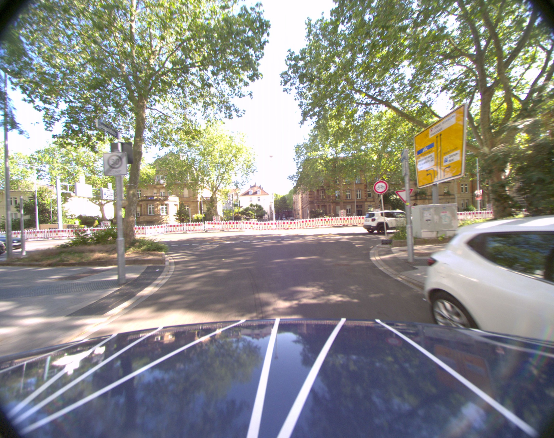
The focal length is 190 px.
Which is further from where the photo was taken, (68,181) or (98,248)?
(68,181)

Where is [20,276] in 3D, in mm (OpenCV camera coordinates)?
(-8364, 1799, 6310)

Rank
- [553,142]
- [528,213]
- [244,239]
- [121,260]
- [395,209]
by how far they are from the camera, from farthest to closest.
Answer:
[395,209] → [244,239] → [121,260] → [528,213] → [553,142]

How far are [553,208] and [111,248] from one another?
15.6 meters

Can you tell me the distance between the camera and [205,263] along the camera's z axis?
7780 millimetres

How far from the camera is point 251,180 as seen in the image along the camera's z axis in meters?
37.8

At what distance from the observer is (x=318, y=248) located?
32.5 ft

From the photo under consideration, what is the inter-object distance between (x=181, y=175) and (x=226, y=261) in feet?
111

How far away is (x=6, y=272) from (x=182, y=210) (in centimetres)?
3430

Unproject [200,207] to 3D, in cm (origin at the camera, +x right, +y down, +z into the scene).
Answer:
(-1830, -322, 4591)

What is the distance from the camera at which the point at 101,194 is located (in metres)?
28.6

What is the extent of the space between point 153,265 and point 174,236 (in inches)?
553

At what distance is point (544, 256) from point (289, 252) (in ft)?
26.1

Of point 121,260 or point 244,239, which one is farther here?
point 244,239

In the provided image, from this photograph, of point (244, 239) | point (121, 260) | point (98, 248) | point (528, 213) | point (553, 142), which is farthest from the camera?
point (244, 239)

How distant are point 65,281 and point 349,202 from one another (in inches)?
1852

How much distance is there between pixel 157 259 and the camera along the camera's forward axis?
776cm

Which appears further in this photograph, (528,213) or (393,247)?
(393,247)

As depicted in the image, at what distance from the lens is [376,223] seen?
1373 centimetres

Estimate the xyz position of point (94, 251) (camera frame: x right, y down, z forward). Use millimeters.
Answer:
(-8361, 1375, 8850)

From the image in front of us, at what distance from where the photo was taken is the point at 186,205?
1602 inches

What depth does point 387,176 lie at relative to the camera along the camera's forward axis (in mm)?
46019

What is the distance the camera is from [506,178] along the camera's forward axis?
15.7 ft
